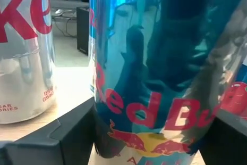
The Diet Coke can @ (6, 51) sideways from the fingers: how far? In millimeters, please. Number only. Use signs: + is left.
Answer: +84
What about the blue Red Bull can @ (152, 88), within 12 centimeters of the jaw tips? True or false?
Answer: True.
